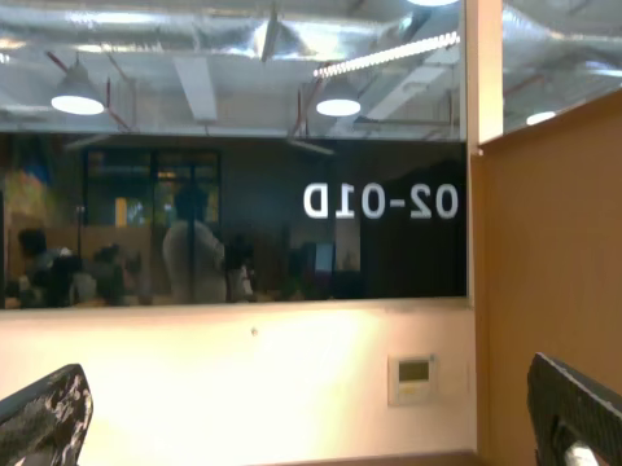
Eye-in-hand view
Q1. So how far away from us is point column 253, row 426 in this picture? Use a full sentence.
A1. Relative to the camera, point column 253, row 426 sits at a depth of 1.018 meters.

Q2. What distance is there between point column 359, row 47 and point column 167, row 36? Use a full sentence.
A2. Point column 359, row 47 and point column 167, row 36 are 0.537 meters apart.

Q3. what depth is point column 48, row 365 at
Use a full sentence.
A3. The z-distance from the camera to point column 48, row 365 is 0.940 meters.

